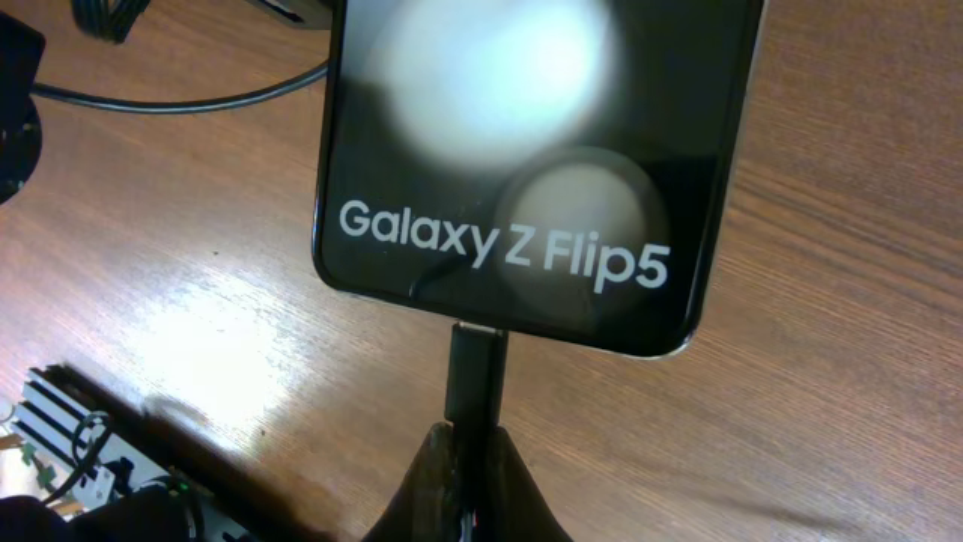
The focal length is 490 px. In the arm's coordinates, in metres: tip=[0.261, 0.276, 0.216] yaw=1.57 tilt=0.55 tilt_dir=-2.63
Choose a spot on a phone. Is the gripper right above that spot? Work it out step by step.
Phone: pixel (533, 118)
Spot straight below the gripper: (580, 341)
Offset right in the picture: about 0.015 m (as if seen from straight overhead; perspective puts the point's pixel left of the landing spot)
Offset up in the picture: about 0.058 m
Picture right, in the arm's axes = (cos(yaw), sin(yaw)) = (cos(1.57), sin(1.57)) = (0.001, 1.000)
Picture up, in the arm's axes = (-sin(yaw), cos(yaw)) = (-1.000, 0.001)
Move = offset right * picture right + offset up * picture up = 0.015 * (0.001, 1.000) + 0.058 * (-1.000, 0.001) = (-0.058, 0.015) m
New position = tip + move = (0.261, 0.276) + (-0.058, 0.015) = (0.203, 0.291) m
Distance to move = sqrt((-0.058)^2 + 0.015^2) = 0.060 m
Lined up (within 0.02 m)? 0.060 >= 0.02, so no
